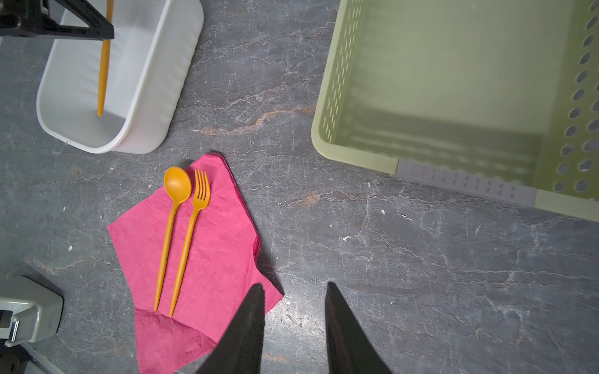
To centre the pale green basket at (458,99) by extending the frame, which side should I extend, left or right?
Right.
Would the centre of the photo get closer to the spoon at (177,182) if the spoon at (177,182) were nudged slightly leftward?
No.
